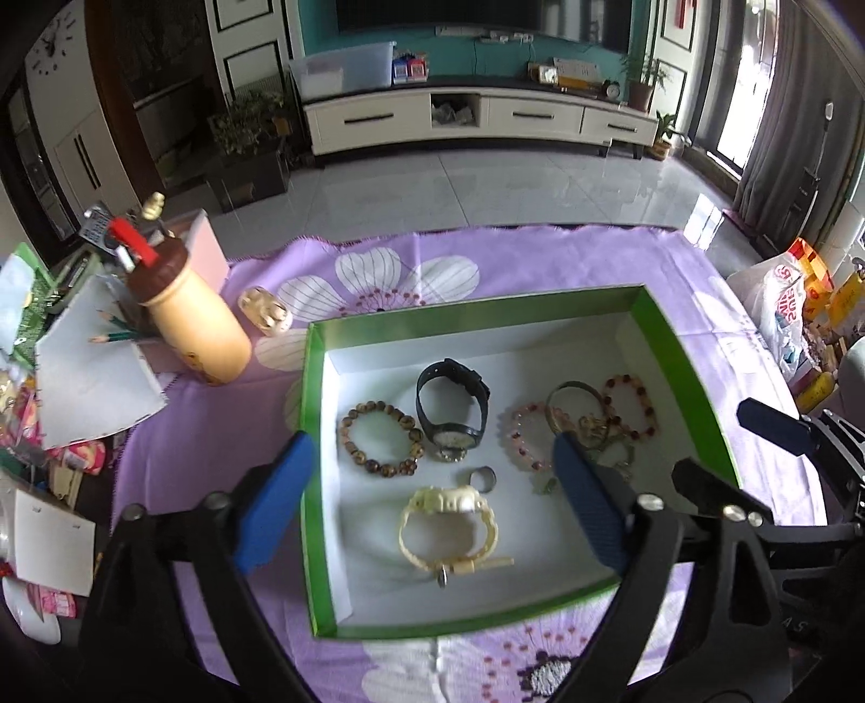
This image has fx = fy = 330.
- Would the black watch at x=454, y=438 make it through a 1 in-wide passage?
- No.
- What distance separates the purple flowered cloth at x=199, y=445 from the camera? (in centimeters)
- Roughly 24.1 cm.
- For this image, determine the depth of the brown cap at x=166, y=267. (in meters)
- Roughly 0.186 m.
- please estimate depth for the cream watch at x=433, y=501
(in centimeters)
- Roughly 18.4 cm.
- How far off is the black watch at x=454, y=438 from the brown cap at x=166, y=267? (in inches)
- Roughly 9.9 in.
